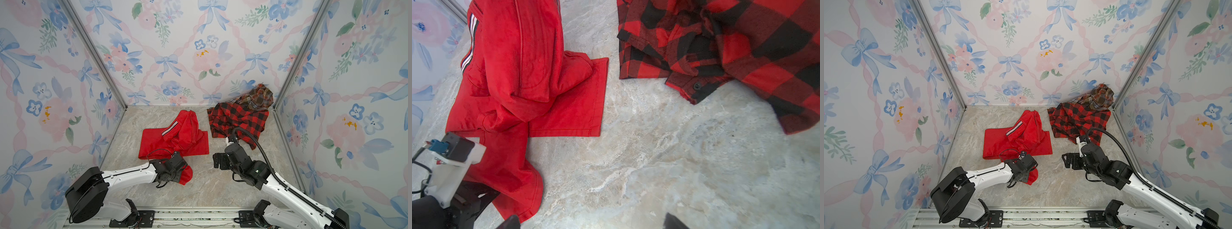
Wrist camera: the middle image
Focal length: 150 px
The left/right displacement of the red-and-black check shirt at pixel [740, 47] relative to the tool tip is 21.0 centimetres to the right.
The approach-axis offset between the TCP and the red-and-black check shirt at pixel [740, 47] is 18.2 centimetres.
